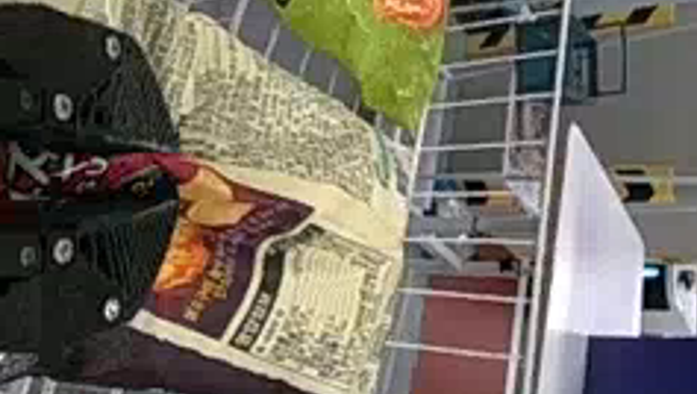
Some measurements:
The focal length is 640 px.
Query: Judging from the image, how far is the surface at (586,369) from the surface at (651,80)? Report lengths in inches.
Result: 54.3 inches.
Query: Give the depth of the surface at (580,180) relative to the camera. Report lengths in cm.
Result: 112.3 centimetres.
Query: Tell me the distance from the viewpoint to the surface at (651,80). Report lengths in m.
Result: 2.095 metres.
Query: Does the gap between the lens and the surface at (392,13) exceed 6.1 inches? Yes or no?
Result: Yes.
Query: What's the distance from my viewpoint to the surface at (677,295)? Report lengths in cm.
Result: 278.4 centimetres.
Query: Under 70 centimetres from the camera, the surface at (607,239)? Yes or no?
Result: No.
